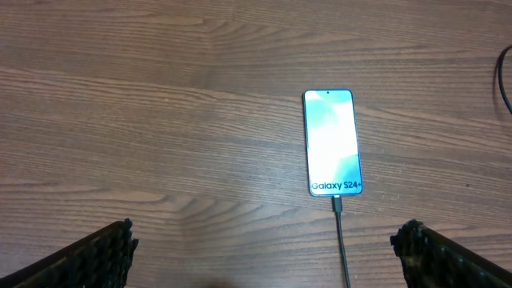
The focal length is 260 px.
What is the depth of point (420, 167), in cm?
38.3
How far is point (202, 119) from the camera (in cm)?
38.7
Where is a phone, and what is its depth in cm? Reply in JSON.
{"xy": [334, 173], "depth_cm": 36.9}
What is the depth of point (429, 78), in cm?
41.5
